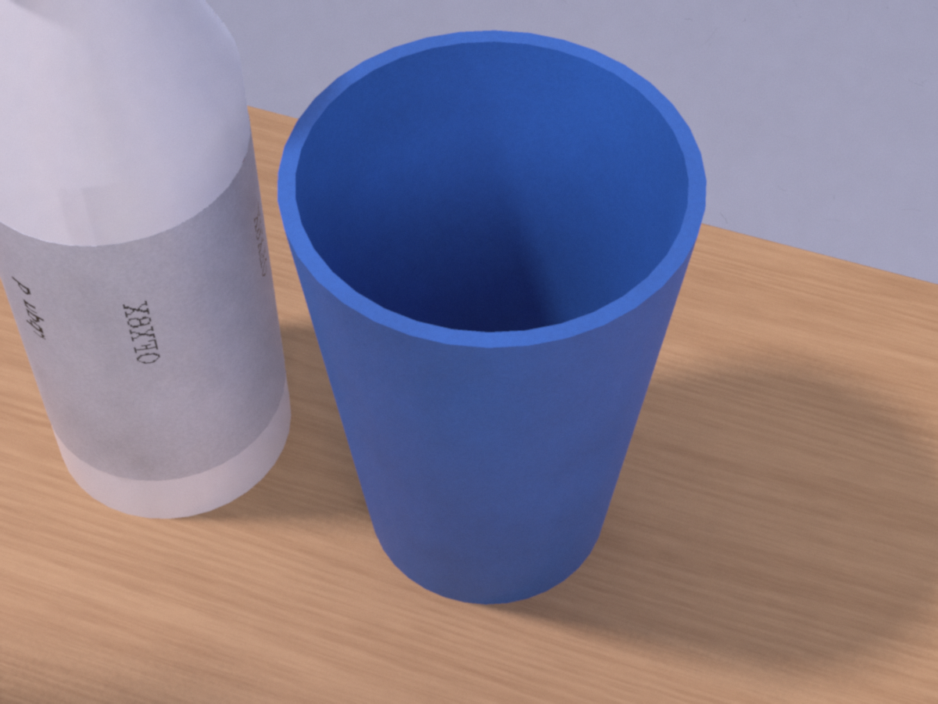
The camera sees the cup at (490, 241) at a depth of 0.35 m.
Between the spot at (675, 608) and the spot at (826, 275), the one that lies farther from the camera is the spot at (826, 275).
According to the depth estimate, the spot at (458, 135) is 0.33 m from the camera.
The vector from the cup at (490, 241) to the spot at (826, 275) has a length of 0.10 m.
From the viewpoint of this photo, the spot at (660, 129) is 0.30 m away.
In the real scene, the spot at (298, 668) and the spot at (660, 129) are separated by 0.13 m, point to point.
